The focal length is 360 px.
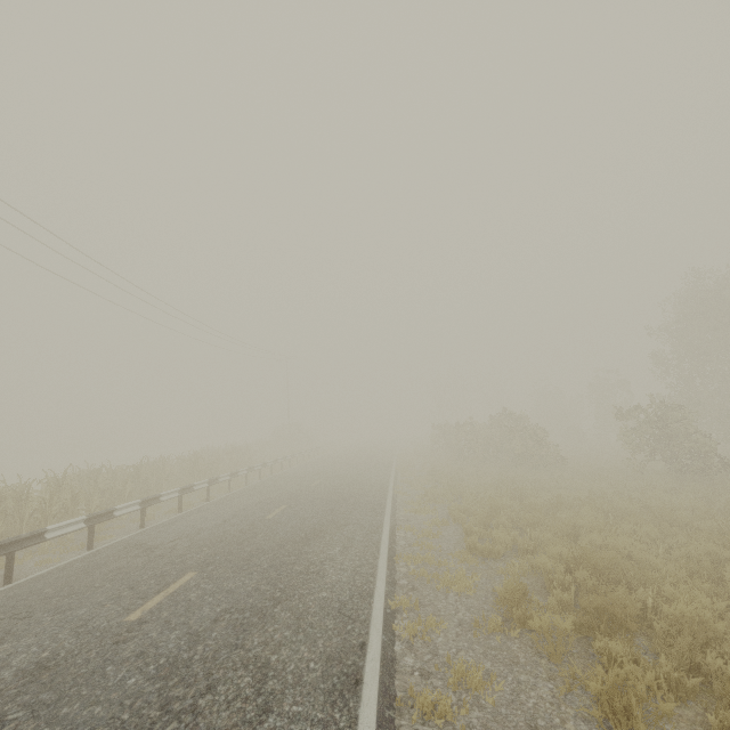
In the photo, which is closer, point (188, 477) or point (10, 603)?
point (10, 603)

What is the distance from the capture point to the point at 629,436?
16391mm

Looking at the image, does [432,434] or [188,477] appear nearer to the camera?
[188,477]

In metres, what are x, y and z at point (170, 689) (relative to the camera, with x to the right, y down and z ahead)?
(-2.09, 3.49, 3.92)

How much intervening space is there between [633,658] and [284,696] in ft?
13.3

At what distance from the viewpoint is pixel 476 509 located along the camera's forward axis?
1168 centimetres

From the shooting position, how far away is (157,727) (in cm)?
344

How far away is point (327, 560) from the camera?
24.9 feet

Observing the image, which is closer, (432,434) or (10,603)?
(10,603)

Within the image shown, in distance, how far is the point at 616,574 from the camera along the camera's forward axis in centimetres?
647

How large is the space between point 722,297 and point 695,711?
2629cm

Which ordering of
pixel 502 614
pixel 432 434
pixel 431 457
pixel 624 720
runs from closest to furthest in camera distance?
pixel 624 720
pixel 502 614
pixel 431 457
pixel 432 434

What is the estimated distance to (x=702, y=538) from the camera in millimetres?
7746

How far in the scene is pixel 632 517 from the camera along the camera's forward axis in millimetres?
9195

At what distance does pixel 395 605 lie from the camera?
585cm

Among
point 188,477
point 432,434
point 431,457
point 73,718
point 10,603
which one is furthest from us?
point 432,434

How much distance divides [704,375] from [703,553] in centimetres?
2045

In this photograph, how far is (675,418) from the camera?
1658 cm

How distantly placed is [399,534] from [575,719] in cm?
637

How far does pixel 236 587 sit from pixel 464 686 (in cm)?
402

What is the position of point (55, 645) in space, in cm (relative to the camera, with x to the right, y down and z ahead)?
(-408, 369, 481)
